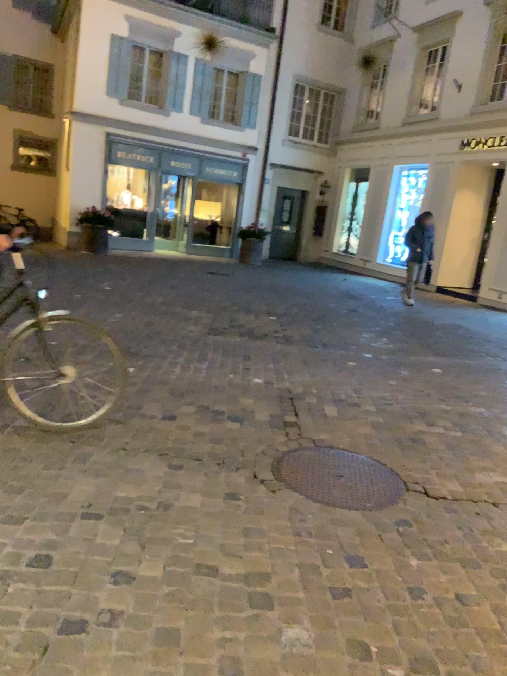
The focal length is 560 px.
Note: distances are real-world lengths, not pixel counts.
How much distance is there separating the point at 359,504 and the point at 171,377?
197 cm

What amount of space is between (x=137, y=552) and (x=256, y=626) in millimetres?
559

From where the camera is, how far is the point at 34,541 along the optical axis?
213cm

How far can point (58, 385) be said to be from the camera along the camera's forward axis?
146 inches

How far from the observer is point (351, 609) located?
1990 millimetres

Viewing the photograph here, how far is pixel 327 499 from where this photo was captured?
9.21 ft

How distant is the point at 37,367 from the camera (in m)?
3.95

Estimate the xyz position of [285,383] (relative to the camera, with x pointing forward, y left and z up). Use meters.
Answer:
(4.53, -0.26, -0.42)

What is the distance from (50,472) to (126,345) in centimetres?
234

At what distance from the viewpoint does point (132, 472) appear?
282cm

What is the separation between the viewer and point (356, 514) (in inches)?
105

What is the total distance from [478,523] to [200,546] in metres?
1.39

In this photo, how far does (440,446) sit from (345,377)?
1334mm

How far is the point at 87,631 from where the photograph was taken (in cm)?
173

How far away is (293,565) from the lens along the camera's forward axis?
222 centimetres

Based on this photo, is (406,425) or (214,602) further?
(406,425)

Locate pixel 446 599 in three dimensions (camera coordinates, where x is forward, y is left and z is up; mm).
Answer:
(2111, -725, -1007)

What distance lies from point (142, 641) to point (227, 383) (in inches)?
107

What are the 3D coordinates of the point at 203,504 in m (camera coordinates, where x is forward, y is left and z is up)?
(2.60, 0.23, -0.80)
